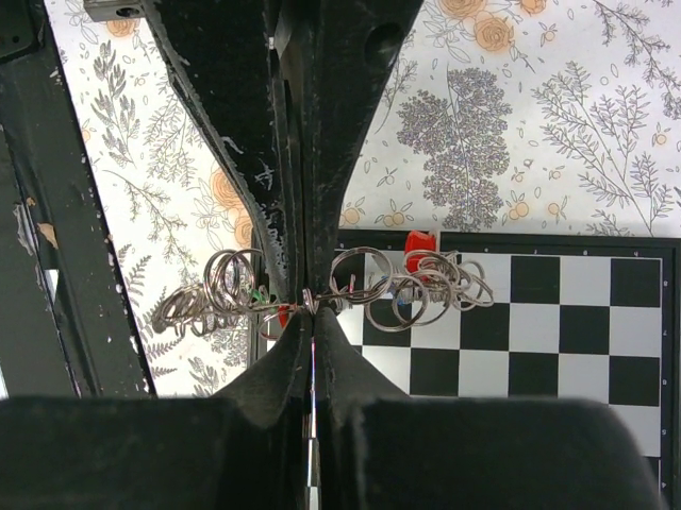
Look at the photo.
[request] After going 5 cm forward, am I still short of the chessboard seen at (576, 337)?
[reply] yep
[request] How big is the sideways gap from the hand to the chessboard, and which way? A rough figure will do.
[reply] right by 19 cm
